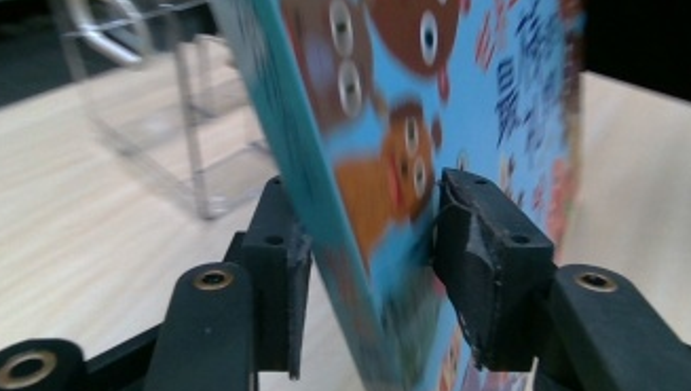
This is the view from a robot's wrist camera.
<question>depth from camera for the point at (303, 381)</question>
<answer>22.6 cm</answer>
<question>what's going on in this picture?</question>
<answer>a black gripper is holding a blue book or box with cartoon faces on it above a light wooden surface, with a wire rack behind it.</answer>
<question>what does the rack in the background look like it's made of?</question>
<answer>shiny metal wire</answer>
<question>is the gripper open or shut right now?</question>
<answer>it's partly open, with its jaws closed around something.</answer>
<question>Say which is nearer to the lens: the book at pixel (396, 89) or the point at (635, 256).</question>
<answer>the book at pixel (396, 89)</answer>
